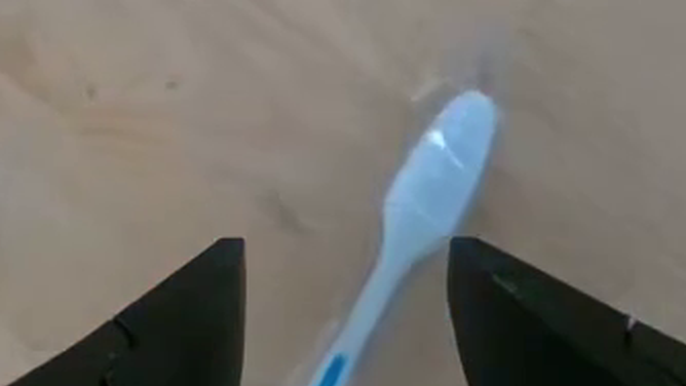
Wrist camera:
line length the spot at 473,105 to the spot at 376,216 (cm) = 3.1
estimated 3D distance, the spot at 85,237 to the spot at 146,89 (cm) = 3.8
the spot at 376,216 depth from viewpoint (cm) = 14.6
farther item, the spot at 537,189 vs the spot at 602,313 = spot at 537,189
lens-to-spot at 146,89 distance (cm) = 14.9
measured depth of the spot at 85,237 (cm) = 15.2
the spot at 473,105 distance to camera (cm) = 14.2
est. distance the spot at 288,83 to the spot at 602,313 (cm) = 8.7
